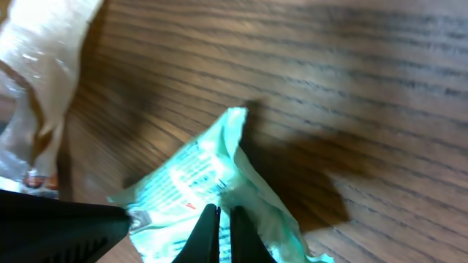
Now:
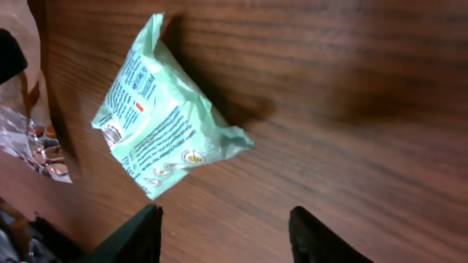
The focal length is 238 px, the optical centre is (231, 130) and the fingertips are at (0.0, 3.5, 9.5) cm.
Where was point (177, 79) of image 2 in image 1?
[257, 191]
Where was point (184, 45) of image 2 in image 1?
[257, 134]
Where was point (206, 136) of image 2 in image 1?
[285, 260]
